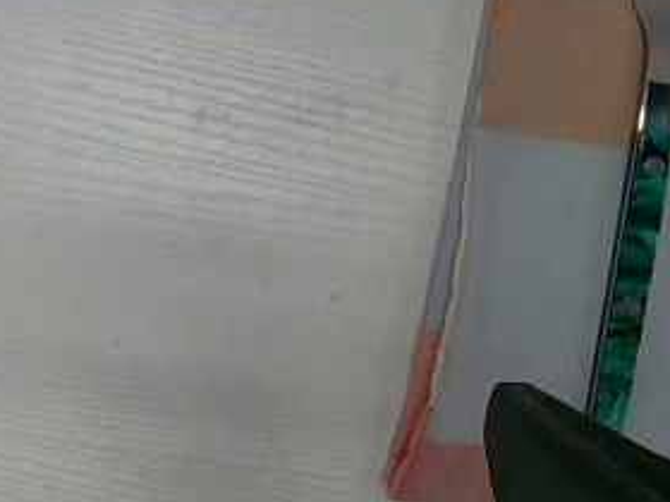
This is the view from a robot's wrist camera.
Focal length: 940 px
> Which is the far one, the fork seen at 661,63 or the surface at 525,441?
the fork seen at 661,63
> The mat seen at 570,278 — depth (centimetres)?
32 centimetres
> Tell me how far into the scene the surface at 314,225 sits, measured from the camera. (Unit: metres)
0.32 metres
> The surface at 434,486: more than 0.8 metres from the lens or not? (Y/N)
N
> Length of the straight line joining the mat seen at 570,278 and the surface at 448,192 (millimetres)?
50 millimetres
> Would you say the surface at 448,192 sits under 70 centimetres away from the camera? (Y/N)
Y
